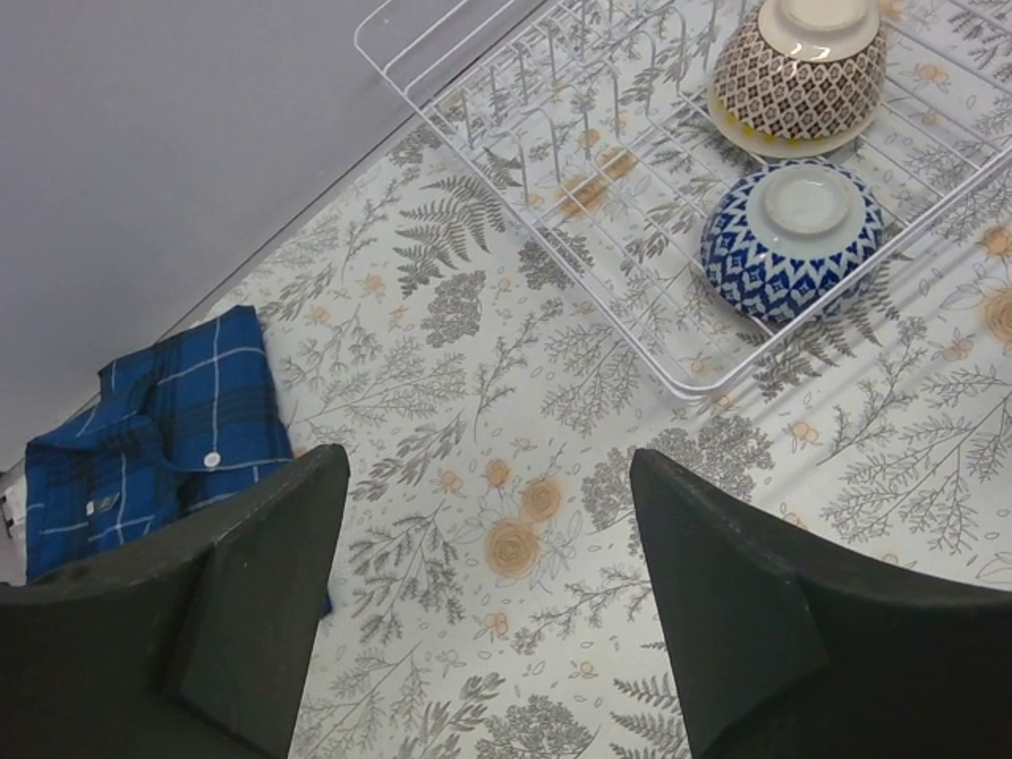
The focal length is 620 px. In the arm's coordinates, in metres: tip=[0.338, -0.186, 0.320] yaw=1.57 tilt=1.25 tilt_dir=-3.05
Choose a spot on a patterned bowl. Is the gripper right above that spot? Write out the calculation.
Patterned bowl: pixel (796, 225)
Spot straight below the gripper: (614, 562)
Offset right in the image ≈ 0.130 m
Offset up in the image ≈ 0.188 m
Image right, in the arm's axes = (cos(yaw), sin(yaw)) = (cos(1.57), sin(1.57)) = (0.001, 1.000)
Image up, in the arm's axes = (-sin(yaw), cos(yaw)) = (-1.000, 0.001)
Move = offset right × image right + offset up × image up = 0.130 × (0.001, 1.000) + 0.188 × (-1.000, 0.001) = (-0.188, 0.130) m
Goal = tip + move = (0.338, -0.186) + (-0.188, 0.130) = (0.150, -0.056) m
Distance to move = √((-0.188)² + 0.130²) = 0.229 m
Lined up (within 0.02 m)? 0.229 ≥ 0.02, so no
